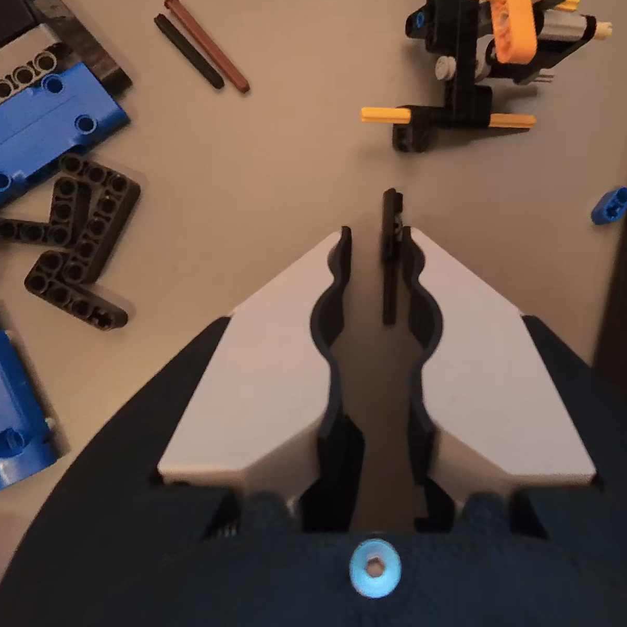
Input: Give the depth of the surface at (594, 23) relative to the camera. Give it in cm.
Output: It's about 10.6 cm away.
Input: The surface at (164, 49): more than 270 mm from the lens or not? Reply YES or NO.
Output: NO
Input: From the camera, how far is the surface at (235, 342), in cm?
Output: I'd estimate 9.2 cm.
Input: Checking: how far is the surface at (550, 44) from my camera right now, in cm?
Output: The depth is 11.4 cm.
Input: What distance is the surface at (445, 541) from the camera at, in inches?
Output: 2.1 in.
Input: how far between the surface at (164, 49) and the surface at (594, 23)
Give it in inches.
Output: Somewhere around 5.7 in.
